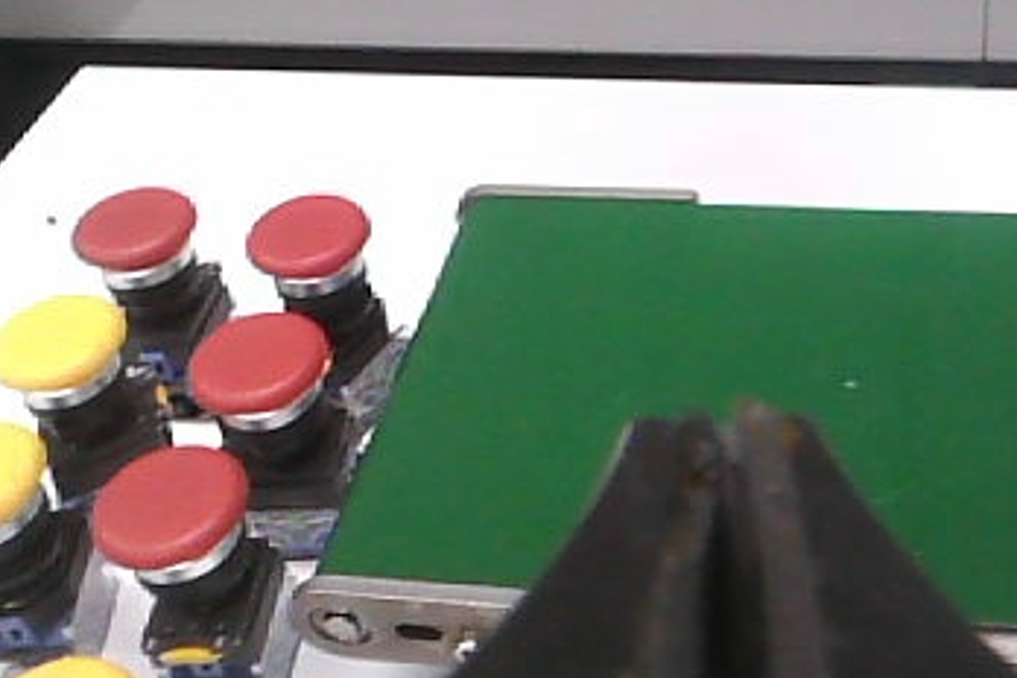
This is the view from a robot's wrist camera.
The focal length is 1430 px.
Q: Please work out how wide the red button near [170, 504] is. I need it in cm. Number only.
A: 3.8
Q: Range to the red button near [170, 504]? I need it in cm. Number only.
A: 36.5
